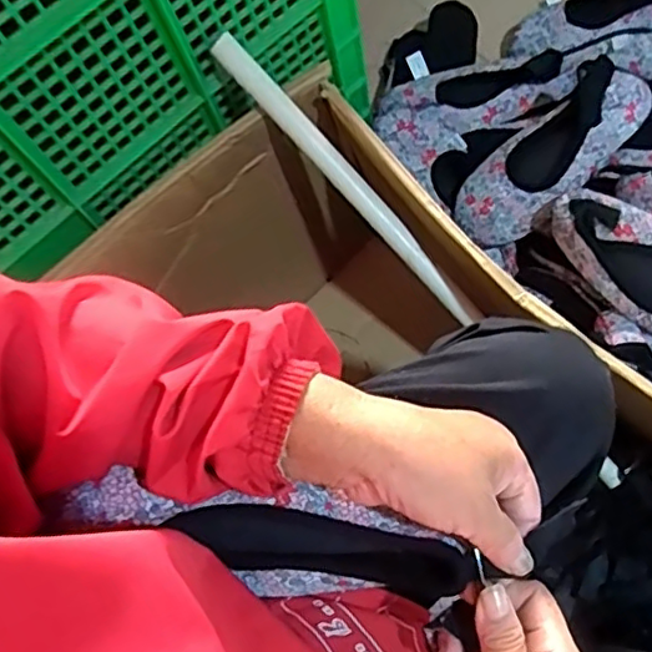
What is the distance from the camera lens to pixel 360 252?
37.89 inches

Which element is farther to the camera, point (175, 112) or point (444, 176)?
point (444, 176)

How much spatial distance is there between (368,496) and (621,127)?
0.63 m

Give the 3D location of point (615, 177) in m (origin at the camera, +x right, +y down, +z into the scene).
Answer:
(0.333, -0.167, 0.794)

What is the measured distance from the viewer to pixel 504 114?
919 mm

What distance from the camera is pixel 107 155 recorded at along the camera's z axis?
27.80 inches

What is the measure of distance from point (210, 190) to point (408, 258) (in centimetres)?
20.3

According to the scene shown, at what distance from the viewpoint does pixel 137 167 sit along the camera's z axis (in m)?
0.73

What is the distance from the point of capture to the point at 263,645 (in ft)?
1.16

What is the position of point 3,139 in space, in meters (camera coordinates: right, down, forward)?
(-0.242, -0.137, 0.625)

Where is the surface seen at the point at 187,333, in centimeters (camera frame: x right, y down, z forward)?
(-6.0, 0.6, 33.9)

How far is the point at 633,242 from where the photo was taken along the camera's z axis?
0.73 meters

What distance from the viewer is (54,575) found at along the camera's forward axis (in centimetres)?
25.3

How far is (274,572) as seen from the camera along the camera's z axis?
1.273ft

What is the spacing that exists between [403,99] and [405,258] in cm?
28.5

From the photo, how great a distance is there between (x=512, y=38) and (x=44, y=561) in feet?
3.18

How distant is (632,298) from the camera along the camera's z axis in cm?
72.2

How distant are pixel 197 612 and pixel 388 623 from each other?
139 millimetres

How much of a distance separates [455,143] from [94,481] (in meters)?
0.66
